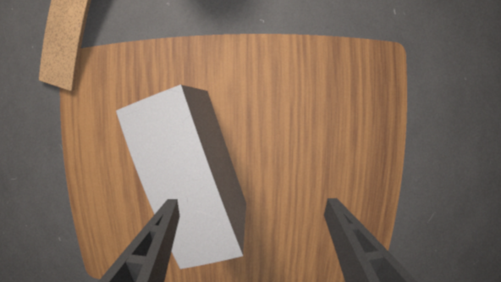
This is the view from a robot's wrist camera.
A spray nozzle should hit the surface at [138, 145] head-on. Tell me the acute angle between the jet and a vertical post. 0 deg
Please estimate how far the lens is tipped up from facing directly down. 9 deg
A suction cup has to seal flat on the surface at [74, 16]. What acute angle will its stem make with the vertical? 10 deg
